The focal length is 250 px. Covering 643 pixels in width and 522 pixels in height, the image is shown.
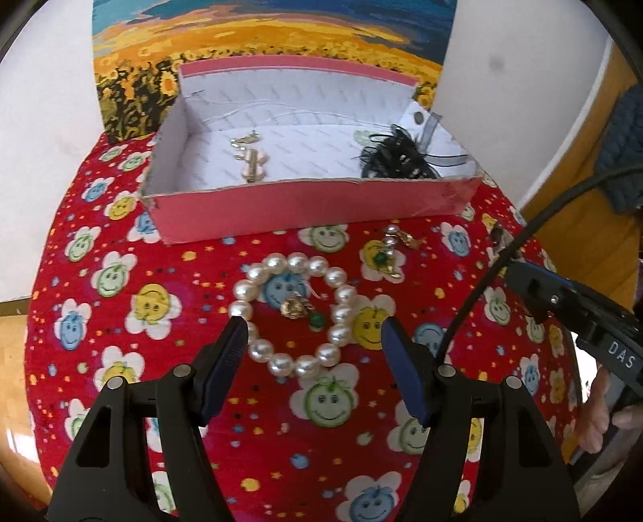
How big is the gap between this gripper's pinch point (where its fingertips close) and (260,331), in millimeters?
33

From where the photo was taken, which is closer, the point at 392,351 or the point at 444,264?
the point at 392,351

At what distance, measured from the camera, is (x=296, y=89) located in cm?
23.0

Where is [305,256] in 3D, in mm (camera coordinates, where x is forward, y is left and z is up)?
(158, 6, 0)

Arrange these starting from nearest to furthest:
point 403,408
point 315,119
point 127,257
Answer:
point 403,408
point 127,257
point 315,119

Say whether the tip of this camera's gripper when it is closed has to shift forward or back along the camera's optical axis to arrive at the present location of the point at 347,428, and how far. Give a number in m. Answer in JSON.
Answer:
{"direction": "back", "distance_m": 0.021}

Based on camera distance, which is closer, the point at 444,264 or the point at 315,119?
the point at 444,264

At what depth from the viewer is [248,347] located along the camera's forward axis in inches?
4.97

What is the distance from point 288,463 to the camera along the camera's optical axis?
0.312ft

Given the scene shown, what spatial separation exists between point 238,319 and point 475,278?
19.0cm

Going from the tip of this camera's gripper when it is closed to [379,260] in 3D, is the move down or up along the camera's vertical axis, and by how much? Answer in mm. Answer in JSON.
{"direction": "up", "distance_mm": 32}

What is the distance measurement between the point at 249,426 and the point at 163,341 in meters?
0.07

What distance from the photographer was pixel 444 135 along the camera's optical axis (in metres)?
0.23

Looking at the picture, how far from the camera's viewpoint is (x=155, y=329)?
0.407 feet

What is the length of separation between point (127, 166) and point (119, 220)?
3.42 inches

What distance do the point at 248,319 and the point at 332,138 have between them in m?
0.22

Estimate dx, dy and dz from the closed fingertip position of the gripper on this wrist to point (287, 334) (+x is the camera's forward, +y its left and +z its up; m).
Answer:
(0.008, 0.015, -0.010)

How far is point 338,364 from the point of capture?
13.1 centimetres

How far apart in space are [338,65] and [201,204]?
0.21 m

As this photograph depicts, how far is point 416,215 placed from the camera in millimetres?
206

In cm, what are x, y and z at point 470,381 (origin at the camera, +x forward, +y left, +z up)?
(6.7, -5.5, -4.4)

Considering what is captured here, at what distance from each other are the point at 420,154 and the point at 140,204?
0.822 feet

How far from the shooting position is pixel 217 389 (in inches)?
2.85

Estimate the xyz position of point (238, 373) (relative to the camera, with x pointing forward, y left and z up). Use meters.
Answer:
(0.121, 0.042, -0.064)

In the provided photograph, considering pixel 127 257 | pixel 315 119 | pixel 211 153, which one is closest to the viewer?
pixel 127 257

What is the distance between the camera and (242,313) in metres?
0.13

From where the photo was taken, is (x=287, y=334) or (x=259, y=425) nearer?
(x=259, y=425)
